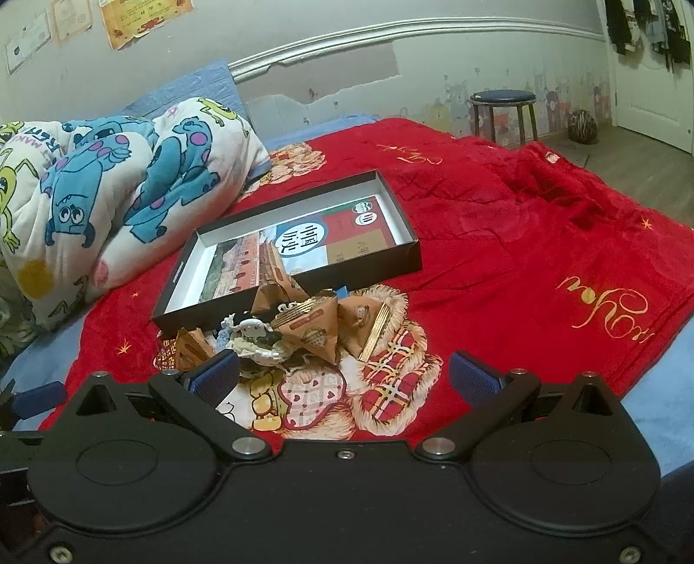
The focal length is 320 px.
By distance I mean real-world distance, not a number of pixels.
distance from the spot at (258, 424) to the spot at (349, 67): 140.4 centimetres
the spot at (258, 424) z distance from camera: 23.1 centimetres
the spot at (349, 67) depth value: 120.0 centimetres
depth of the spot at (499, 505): 3.7 centimetres
